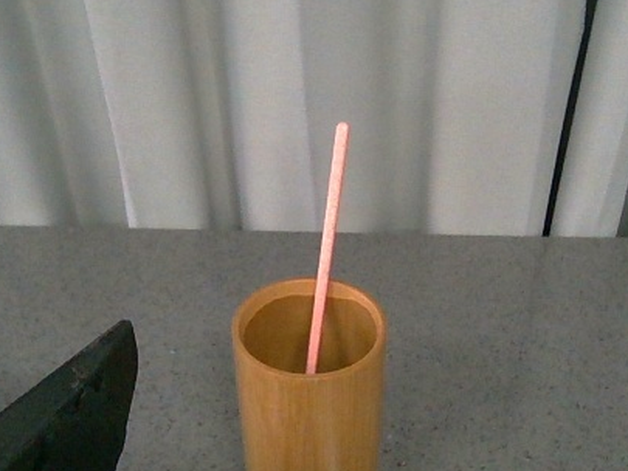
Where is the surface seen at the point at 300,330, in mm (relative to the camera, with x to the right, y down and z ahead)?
(-8, 56, 372)

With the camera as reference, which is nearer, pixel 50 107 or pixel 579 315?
pixel 579 315

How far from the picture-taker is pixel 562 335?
507 mm

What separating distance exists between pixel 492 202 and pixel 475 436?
0.27 meters

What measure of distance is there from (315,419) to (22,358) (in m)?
0.31

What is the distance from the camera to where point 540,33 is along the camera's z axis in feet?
1.68

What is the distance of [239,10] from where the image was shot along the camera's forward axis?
0.53 metres

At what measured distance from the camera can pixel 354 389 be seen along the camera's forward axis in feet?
1.01

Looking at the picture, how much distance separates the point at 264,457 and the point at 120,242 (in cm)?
37.1

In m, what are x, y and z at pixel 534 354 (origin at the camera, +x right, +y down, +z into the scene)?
(0.175, 0.094, 0.491)

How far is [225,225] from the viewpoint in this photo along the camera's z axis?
0.71 m

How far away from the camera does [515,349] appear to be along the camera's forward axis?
0.49 m

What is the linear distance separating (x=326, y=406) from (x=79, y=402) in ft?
0.77

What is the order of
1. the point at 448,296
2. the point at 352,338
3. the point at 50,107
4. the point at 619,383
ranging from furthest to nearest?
the point at 50,107, the point at 448,296, the point at 619,383, the point at 352,338

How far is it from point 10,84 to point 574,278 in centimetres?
57.4

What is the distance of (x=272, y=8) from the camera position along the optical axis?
0.52 m

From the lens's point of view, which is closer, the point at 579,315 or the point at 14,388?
the point at 14,388

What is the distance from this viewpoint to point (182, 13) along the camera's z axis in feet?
1.82

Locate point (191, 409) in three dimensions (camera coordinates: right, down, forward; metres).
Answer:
(-0.088, 0.125, 0.453)

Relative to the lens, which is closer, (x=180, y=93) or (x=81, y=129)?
(x=180, y=93)

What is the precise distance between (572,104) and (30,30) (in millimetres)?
540

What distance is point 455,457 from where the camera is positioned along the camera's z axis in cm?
41.0

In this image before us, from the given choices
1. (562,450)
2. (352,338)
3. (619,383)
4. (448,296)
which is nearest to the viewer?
(352,338)
